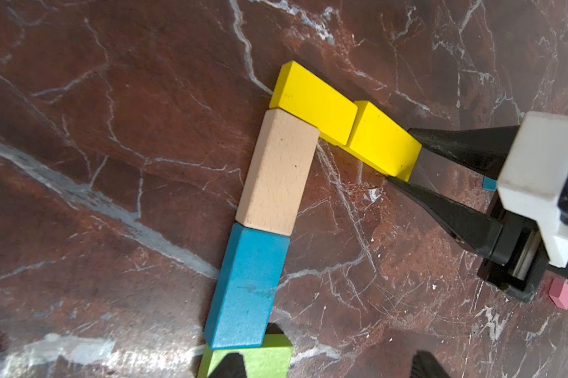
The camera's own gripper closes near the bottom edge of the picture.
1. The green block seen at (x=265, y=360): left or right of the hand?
Looks like left.
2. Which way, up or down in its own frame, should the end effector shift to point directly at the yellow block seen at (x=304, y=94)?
You'd move up.
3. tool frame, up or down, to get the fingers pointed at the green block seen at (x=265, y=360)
Move the gripper down.
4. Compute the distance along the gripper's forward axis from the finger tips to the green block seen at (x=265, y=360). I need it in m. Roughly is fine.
About 0.05 m, forward only.
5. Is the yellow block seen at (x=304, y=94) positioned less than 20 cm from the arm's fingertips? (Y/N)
Y
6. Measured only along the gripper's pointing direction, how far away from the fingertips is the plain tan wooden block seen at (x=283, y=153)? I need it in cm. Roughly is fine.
9 cm from the fingertips.
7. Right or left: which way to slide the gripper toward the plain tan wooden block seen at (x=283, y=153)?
The answer is left.
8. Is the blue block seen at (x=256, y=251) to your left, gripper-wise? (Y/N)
Y
